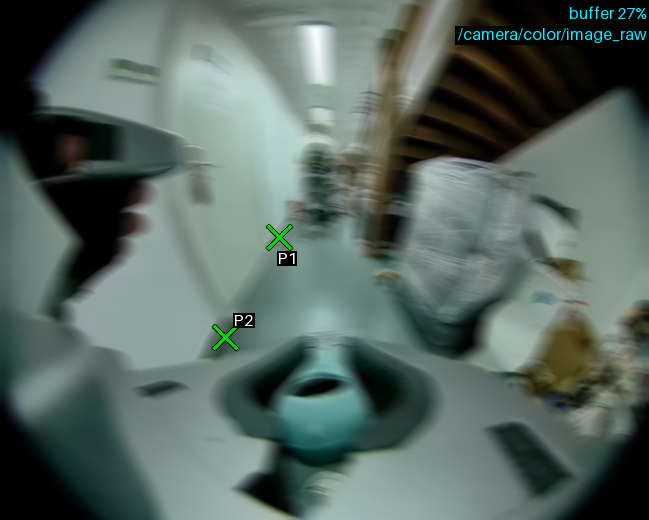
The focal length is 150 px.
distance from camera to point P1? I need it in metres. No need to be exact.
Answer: 2.6 m
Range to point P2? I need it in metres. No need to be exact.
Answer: 1.0 m
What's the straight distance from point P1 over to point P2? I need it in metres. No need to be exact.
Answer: 1.8 m
